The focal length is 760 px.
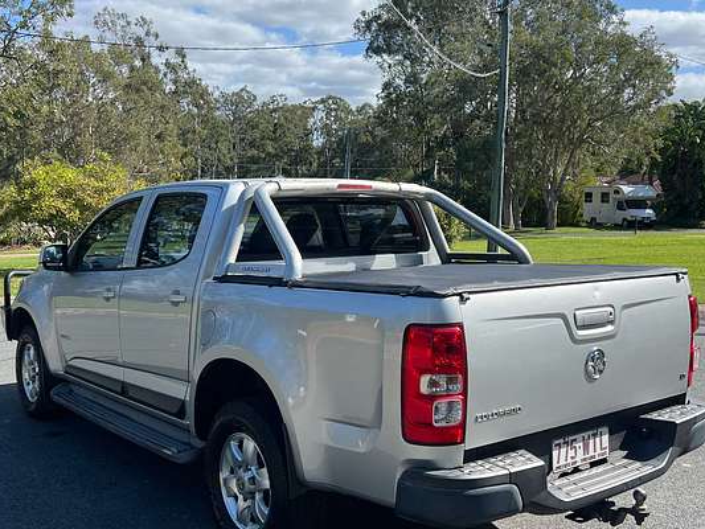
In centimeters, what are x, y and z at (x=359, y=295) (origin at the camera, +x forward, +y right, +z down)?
(331, 3, 13)

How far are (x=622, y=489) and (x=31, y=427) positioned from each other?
15.9 feet

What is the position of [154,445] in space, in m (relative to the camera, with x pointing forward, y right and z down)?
(4.47, -1.16, 1.06)

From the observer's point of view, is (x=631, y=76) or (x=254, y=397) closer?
(x=254, y=397)

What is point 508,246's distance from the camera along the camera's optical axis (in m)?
5.24

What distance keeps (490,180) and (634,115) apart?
31.3 feet

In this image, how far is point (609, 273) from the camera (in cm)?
383

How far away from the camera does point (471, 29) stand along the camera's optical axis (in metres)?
48.5

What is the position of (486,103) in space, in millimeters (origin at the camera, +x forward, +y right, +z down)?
(48004, 8365, -10065)

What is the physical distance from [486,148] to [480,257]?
4381cm

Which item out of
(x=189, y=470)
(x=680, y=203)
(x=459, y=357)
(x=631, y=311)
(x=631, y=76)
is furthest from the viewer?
(x=680, y=203)

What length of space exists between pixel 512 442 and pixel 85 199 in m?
20.6

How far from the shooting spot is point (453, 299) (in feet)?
10.0

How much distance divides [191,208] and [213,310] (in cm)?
91

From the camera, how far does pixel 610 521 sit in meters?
3.62

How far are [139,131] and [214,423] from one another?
169ft

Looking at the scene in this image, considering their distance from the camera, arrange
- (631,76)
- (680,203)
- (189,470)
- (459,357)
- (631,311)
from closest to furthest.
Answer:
(459,357), (631,311), (189,470), (631,76), (680,203)

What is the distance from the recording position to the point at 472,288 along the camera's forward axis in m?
3.16

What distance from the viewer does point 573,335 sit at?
11.3ft

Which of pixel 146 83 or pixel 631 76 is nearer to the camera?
pixel 631 76

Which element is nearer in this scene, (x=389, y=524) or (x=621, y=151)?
(x=389, y=524)

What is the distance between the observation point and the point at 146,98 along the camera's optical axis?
187ft

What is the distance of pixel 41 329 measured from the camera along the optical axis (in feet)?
20.7
